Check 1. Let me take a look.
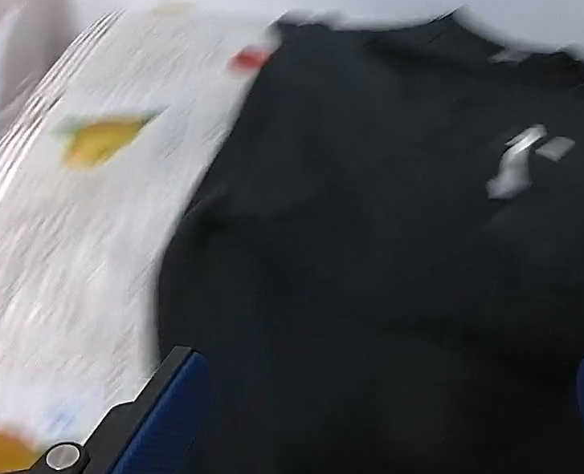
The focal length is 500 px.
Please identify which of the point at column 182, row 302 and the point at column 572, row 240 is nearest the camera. the point at column 182, row 302
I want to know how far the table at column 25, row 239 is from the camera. ~259 millimetres
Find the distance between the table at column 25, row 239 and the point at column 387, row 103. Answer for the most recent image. ~262 millimetres
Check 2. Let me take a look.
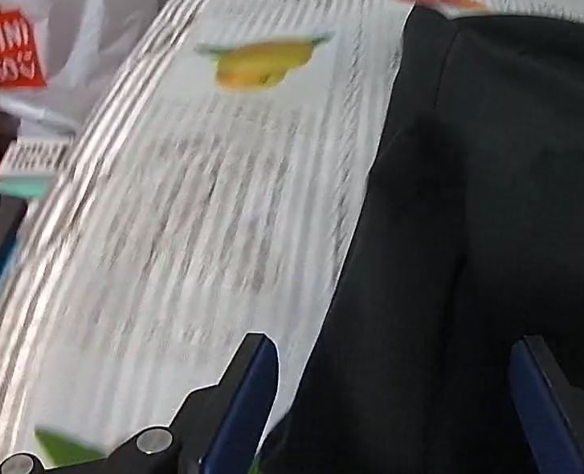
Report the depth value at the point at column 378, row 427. ~141 millimetres
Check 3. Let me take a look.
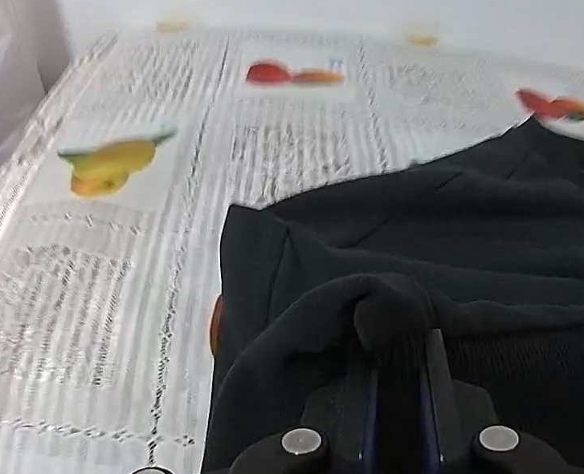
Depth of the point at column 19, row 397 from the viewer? ~191 millimetres
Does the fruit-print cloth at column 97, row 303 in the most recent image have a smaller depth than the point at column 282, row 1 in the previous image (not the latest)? yes
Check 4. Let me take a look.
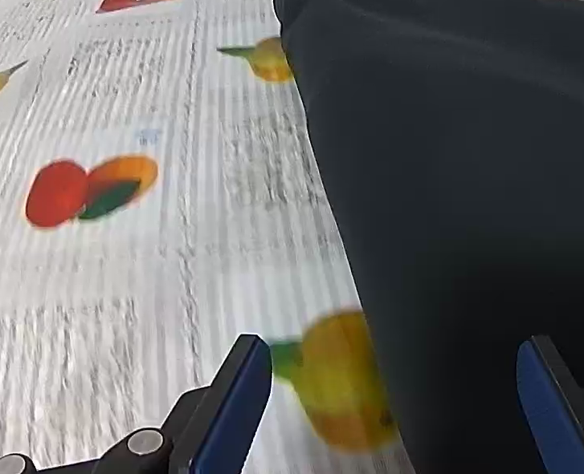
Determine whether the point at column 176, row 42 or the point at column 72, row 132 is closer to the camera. the point at column 72, row 132
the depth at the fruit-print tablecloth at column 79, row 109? ~302 millimetres
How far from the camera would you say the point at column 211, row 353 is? ~196 millimetres
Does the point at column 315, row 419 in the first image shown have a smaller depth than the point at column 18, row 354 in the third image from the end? no
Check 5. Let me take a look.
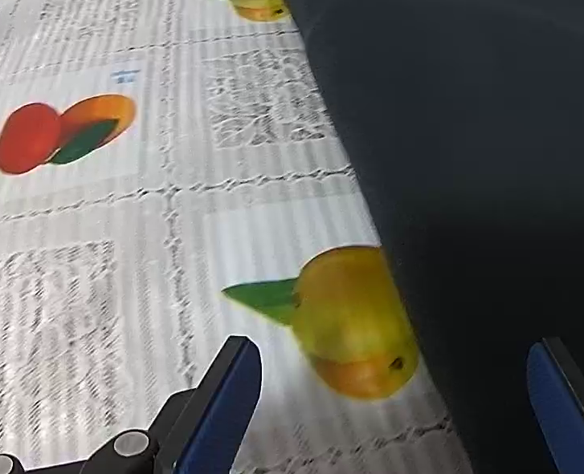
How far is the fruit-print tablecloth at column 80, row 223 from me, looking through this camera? ~197 millimetres
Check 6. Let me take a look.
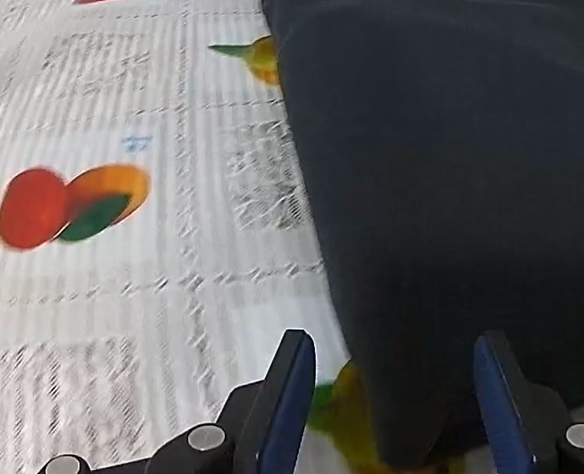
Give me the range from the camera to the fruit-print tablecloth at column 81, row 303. ~185 millimetres
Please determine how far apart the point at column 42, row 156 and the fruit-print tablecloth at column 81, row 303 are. ~97 millimetres
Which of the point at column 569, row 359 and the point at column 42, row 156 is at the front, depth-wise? the point at column 569, row 359
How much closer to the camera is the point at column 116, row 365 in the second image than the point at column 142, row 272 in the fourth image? 54 millimetres
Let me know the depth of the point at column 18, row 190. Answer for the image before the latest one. ~207 millimetres
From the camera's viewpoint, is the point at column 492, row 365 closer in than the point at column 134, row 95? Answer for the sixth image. yes
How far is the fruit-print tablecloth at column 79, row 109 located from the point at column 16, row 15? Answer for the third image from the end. ~220 millimetres
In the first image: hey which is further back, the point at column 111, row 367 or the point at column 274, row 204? the point at column 274, row 204
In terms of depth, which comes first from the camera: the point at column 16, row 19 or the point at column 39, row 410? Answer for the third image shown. the point at column 39, row 410
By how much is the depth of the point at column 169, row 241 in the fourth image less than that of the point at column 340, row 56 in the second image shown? 45 millimetres
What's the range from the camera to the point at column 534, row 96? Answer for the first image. ~411 millimetres
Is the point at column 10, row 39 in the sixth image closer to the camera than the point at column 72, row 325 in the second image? no
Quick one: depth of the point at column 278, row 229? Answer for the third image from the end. ~236 millimetres
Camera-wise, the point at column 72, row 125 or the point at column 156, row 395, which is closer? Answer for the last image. the point at column 156, row 395
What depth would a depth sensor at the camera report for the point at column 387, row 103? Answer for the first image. ~348 millimetres
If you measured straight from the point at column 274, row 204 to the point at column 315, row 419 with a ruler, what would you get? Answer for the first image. ~119 millimetres
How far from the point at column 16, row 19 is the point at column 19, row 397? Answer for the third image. ~377 millimetres
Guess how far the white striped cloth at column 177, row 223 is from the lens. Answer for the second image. ~206 millimetres
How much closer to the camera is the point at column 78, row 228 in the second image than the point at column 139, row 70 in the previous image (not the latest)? 50 millimetres
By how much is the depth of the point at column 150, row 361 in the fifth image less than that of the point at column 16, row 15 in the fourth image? 241 millimetres
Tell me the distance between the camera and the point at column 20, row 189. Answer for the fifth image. ~208 millimetres
